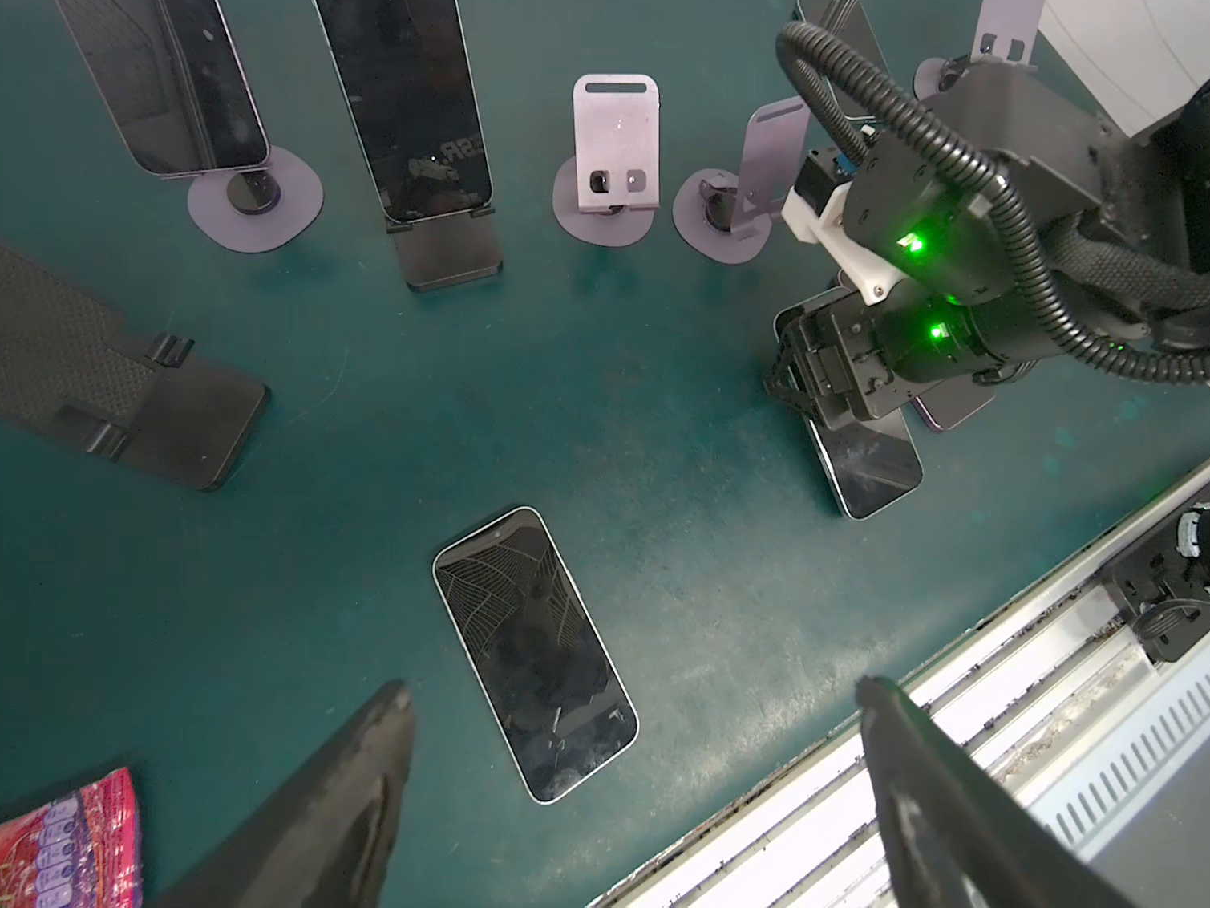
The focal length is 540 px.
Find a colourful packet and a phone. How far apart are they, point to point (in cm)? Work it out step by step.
Colourful packet: at (64, 856), depth ≈ 25.1 cm
Phone: at (556, 695), depth ≈ 32.1 cm
Gap across the image ≈ 22.1 cm
Depth gap = 32.1 - 25.1 = 7.0 cm
Distance = √(gap across the image² + depth gap²) = √(22.1² + 7.0²) = 23.2 cm
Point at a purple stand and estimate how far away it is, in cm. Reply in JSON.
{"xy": [775, 131], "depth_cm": 36.6}
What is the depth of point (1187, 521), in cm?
41.5
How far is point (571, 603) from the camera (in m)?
0.336
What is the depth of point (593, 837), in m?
0.306
